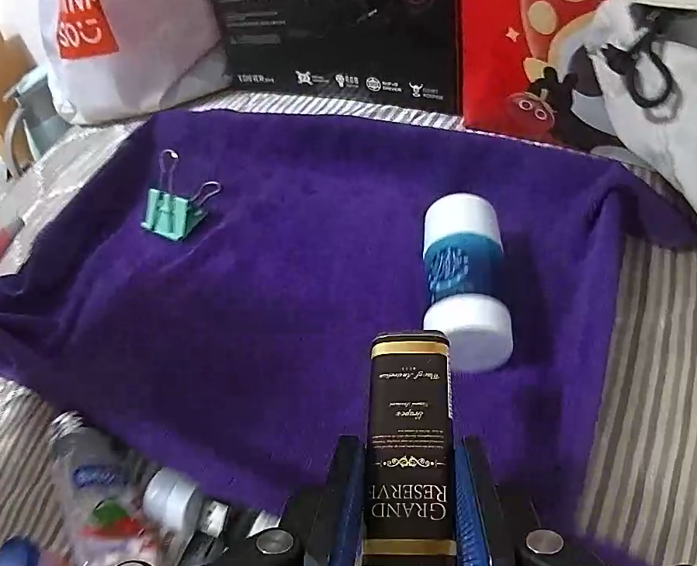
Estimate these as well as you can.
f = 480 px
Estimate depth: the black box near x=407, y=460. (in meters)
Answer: 0.113 m
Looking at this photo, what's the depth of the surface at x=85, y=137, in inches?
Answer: 17.4 in
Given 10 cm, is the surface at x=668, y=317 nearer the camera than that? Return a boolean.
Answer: false
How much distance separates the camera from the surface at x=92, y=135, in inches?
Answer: 17.3 in
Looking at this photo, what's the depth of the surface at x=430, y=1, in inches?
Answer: 10.6 in
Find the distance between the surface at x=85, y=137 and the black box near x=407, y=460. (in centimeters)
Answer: 49.1 cm
